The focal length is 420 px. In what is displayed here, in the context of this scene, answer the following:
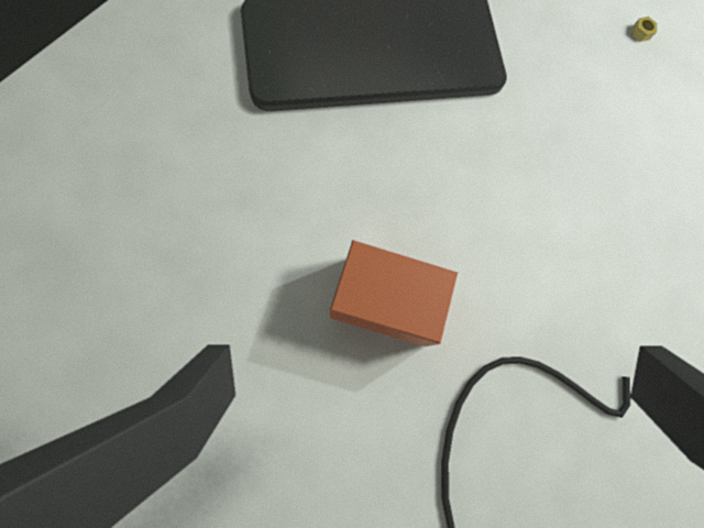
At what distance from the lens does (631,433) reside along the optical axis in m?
0.20

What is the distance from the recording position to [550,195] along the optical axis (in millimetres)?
230

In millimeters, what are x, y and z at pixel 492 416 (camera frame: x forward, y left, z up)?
(201, -70, -76)

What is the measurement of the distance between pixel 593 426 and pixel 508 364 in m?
0.05

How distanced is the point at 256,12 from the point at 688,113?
0.888ft

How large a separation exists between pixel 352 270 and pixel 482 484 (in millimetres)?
121

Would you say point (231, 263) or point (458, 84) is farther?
point (458, 84)

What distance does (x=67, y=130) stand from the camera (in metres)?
0.23

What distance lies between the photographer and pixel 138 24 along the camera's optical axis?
24.4 cm

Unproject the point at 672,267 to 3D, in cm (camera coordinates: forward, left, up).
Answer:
(22.3, -18.4, -0.2)

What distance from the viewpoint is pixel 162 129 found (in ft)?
0.75

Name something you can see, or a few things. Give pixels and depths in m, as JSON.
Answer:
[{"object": "block", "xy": [393, 295], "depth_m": 0.180}, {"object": "nut", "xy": [644, 29], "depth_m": 0.252}, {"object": "phone", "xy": [369, 52], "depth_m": 0.237}]

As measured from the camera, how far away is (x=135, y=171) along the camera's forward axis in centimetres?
22.4

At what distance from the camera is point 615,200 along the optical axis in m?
0.23

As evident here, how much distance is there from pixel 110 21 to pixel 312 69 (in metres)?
0.12

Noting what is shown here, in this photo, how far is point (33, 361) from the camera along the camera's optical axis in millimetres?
201
